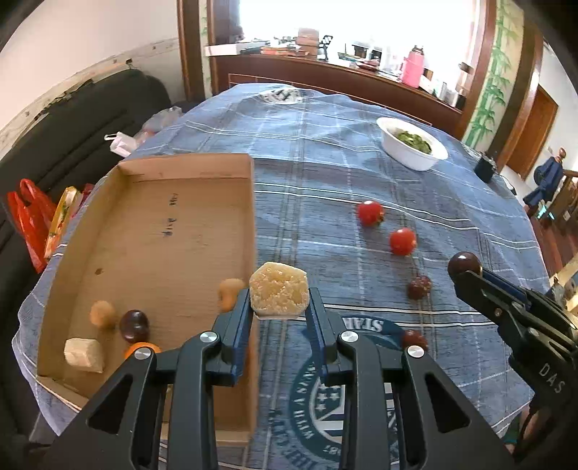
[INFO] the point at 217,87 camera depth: 40.2 inches.
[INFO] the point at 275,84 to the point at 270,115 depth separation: 4.7 inches.
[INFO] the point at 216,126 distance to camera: 15.2 inches.
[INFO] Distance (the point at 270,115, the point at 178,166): 10.5 inches.
